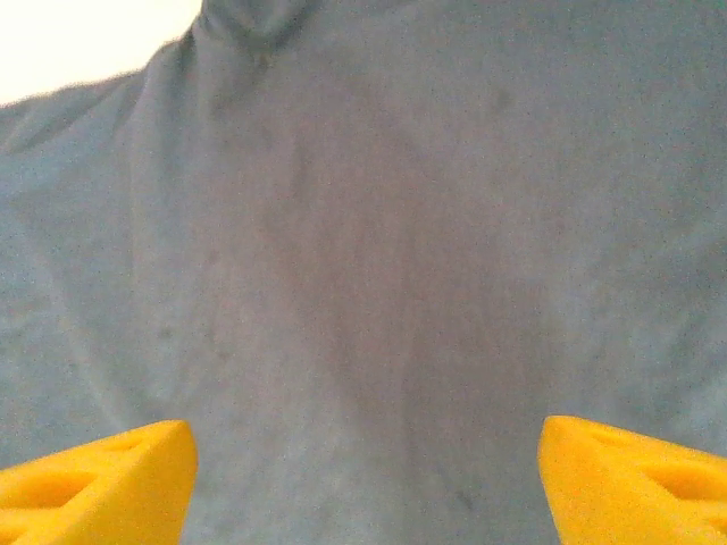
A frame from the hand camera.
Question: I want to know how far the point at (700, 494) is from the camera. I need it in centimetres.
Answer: 6.9

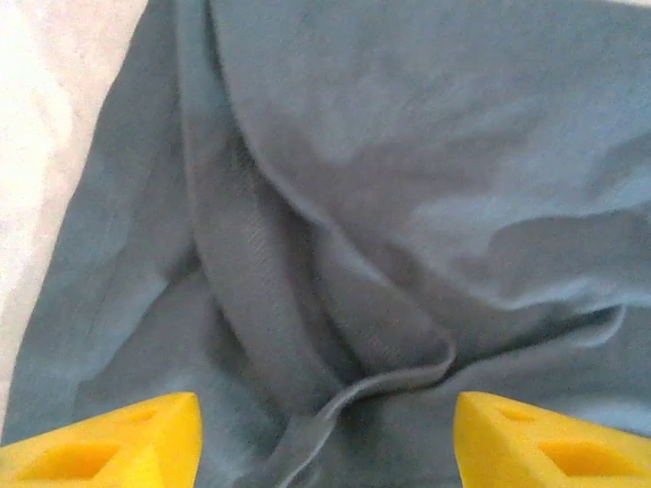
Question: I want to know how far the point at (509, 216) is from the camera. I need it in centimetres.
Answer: 15.8

